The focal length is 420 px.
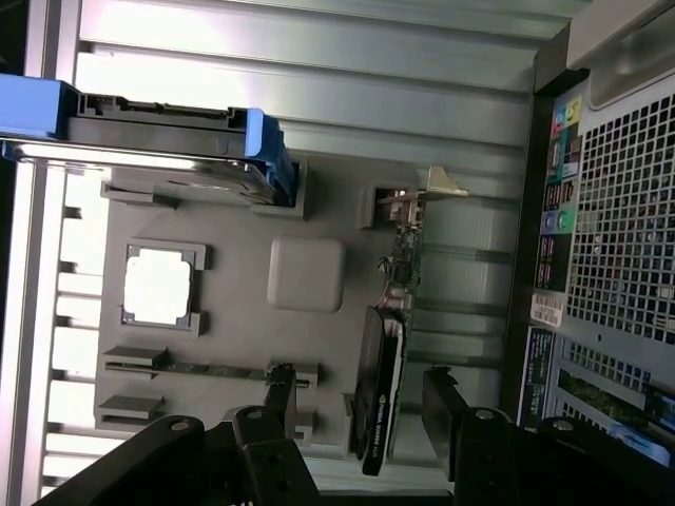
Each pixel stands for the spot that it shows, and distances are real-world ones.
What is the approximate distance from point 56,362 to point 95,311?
0.048 m

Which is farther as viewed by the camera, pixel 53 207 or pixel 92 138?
pixel 53 207

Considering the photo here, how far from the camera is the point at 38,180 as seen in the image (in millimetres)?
298

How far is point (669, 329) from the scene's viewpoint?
0.175m

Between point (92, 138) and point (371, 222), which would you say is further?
point (371, 222)

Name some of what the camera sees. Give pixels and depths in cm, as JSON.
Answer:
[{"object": "gpu", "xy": [383, 364], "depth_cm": 22.4}, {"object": "blue caddy", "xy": [159, 131], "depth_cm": 14.6}]

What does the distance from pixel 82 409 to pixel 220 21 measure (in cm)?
30.4

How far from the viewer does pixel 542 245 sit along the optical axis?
0.284 m

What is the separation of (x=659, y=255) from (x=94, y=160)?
0.241 meters

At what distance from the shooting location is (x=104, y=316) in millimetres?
294

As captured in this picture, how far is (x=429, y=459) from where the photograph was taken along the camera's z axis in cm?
31.0

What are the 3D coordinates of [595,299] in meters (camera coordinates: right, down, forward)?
(0.141, 0.023, 0.224)

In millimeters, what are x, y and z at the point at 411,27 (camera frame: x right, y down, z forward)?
(55, -167, 299)

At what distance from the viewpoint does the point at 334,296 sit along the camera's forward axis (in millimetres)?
159

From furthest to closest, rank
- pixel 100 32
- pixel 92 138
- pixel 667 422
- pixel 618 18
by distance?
pixel 100 32 → pixel 618 18 → pixel 667 422 → pixel 92 138

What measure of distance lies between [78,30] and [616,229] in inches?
14.77

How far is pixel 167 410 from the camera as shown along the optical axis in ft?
0.978

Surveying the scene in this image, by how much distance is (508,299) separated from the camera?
1.001ft
